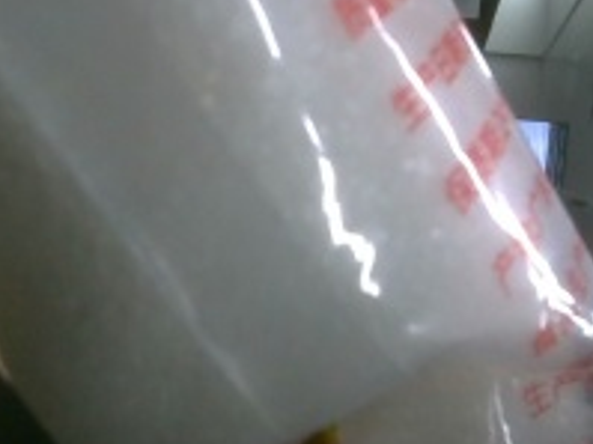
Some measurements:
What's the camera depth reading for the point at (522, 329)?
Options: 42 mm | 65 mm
65 mm
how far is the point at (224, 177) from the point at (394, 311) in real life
20 mm.
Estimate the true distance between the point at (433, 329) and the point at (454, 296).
4 mm.
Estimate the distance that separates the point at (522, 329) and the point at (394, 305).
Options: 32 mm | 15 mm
15 mm
